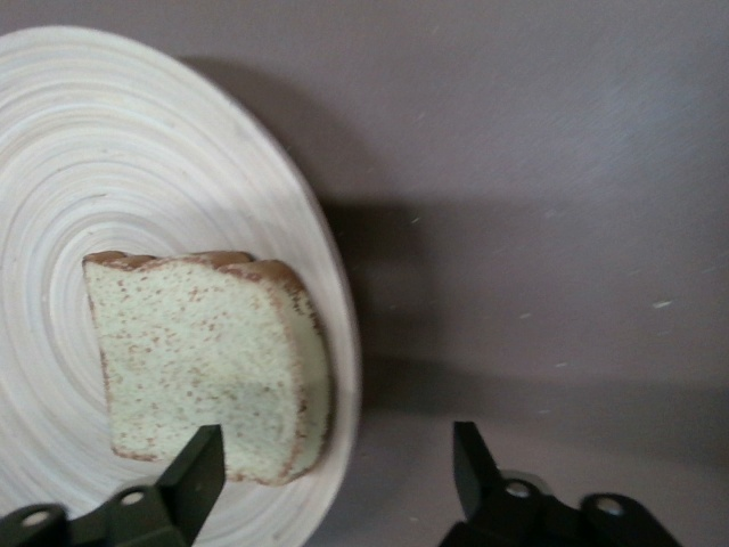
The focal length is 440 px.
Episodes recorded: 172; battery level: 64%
**Question:** How far does the surface at column 426, row 522 lie from the point of view of this shot? Use metres.
**Answer:** 0.24 m

**Question:** What is the distance between the camera and the toast at column 206, row 364? Use metres.
**Answer:** 0.21 m

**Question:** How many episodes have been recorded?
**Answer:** 172 episodes have been recorded.

**Question:** Depth estimate for the surface at column 635, row 504, please. Use metres.
**Answer:** 0.10 m

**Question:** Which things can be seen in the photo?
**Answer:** A bread slice, a round plate and black gripper fingers

**Question:** For this image, determine the depth of the plate at column 137, row 161. Use metres.
**Answer:** 0.22 m

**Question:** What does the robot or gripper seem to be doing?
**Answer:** It seems to be picking up a slice of bread from a plate or placing it there.

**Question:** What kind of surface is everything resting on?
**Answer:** A plain greyish-brown surface

